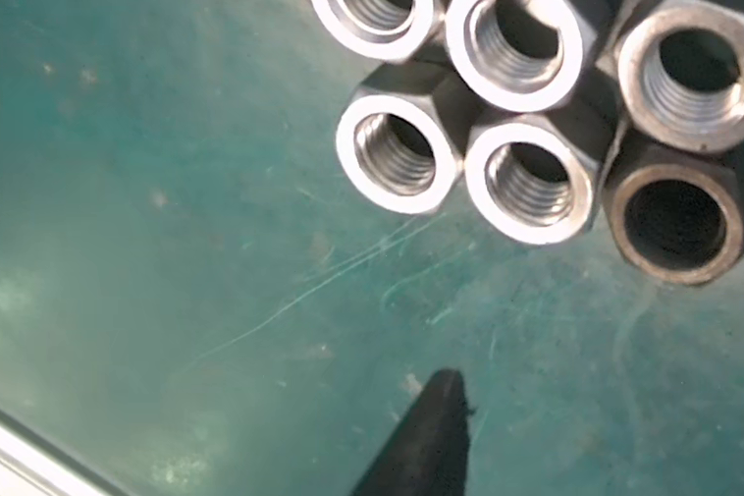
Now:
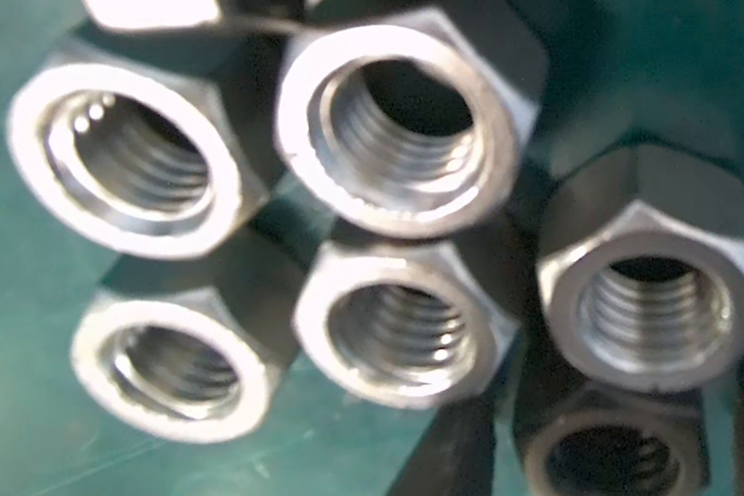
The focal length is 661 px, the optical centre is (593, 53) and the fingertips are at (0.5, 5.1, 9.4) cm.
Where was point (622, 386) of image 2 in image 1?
[678, 146]
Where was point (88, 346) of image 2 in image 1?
[348, 127]
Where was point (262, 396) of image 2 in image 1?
[448, 175]
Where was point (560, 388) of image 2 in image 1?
[633, 155]
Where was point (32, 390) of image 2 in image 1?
[294, 206]
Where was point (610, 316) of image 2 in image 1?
[670, 100]
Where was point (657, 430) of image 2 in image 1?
[706, 185]
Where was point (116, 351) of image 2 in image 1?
[363, 134]
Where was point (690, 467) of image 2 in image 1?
[735, 226]
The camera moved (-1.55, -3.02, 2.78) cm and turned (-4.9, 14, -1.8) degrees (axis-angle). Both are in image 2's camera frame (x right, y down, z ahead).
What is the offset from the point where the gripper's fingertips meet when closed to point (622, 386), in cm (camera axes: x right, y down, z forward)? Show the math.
Match in image 1: (678, 146)
Lens distortion: small
Corrected for the turn = (678, 146) rotated by (4.9, -14, 1.8) degrees = (514, 89)
Parallax in y = 89 − 386 = -297 px
Pixels from centre = 89 − 53 = 36 px
Depth = (focal length × move down − pixels from centre × move ahead) ÷ parallax = (661 × (-3.02) − 36 × 2.78) ÷ (-297) = (-1996.22 − 100.08) ÷ (-297) = -2096.3 ÷ (-297) = 7.1 cm
Right of the camera ≈ 0.3 cm
Down from the camera ≈ 3.3 cm
Offset = (right, down, depth) − fingertips = (0.3, 3.3, 7.1) − (0.5, 5.1, 9.4) = (-0.2, -1.8, -2.3) cm
Between the fingers? no
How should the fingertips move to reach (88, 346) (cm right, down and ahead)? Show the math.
Match in image 1: (348, 127)
Lens distortion: small
Corrected for the turn = (348, 127) rotated by (4.9, -14, 1.8) degrees = (142, 65)
Parallax in y = 65 − 346 = -281 px
Pixels from centre = 65 − 53 = 12 px
Depth = (focal length × move down − pixels from centre × move ahead) ÷ parallax = (661 × (-3.02) − 12 × 2.78) ÷ (-281) = (-1996.22 − 33.36) ÷ (-281) = -2029.58 ÷ (-281) = 7.2 cm
Right of the camera ≈ -5.5 cm
Down from the camera ≈ 3.0 cm
Offset = (right, down, depth) − fingertips = (-5.5, 3.0, 7.2) − (0.5, 5.1, 9.4) = (-6.0, -2.1, -2.2) cm
Between the fingers? no
